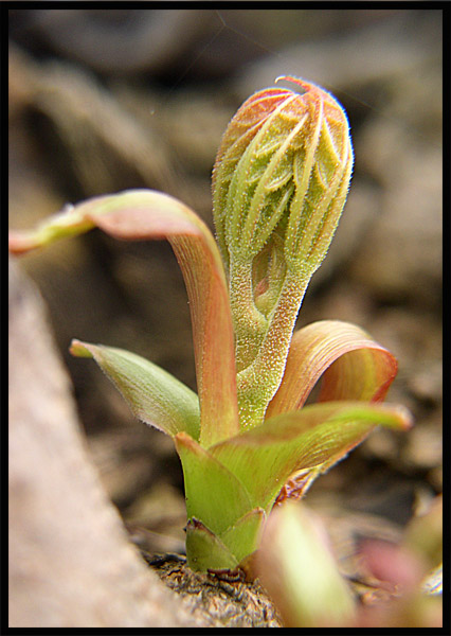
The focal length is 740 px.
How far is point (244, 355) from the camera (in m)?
0.085
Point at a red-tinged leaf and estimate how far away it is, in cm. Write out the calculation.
Pixel: (196, 277)
Edges: (107, 196), (236, 431)
Size in the image = sqrt((236 - 107)^2 + (431 - 196)^2) = 268 px
Physical size: about 2.7 cm
Distance from the camera = focal length * physical size / size in the image = 740 * 2.7 / 268 = 7.5 cm
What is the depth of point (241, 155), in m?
0.082
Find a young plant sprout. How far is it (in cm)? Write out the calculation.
Pixel: (251, 323)
Edges: (242, 565), (255, 94)
Size in the image = sqrt((255 - 242)^2 + (565 - 94)^2) = 471 px
Physical size: about 5.0 cm
Distance from the camera = focal length * physical size / size in the image = 740 * 5.0 / 471 = 7.9 cm
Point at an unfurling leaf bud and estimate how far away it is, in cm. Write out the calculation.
Pixel: (283, 175)
Edges: (251, 260), (304, 82)
Size in the image = sqrt((304 - 251)^2 + (260 - 82)^2) = 186 px
Physical size: about 2.0 cm
Distance from the camera = focal length * physical size / size in the image = 740 * 2.0 / 186 = 8.0 cm
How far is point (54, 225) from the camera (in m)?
0.065
